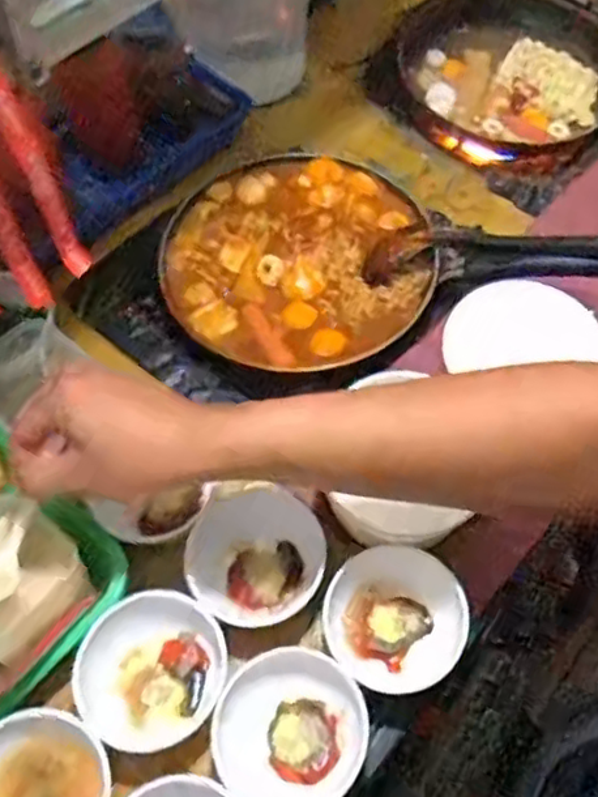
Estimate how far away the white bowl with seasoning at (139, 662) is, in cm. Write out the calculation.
Opposite edges: (152, 589), (152, 754)
Physical size ≈ 10.8 cm
Size in pixels = 754 - 589 = 165 px
Focal length ≈ 790 px
Distance from the camera = focal length * physical size / size in pixels = 790 * 10.8 / 165 = 51.7 cm
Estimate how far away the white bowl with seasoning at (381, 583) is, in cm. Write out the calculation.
Opposite edges: (395, 545), (395, 696)
Physical size ≈ 10.3 cm
Size in pixels = 696 - 545 = 151 px
Distance from the camera = focal length * physical size / size in pixels = 790 * 10.3 / 151 = 53.9 cm
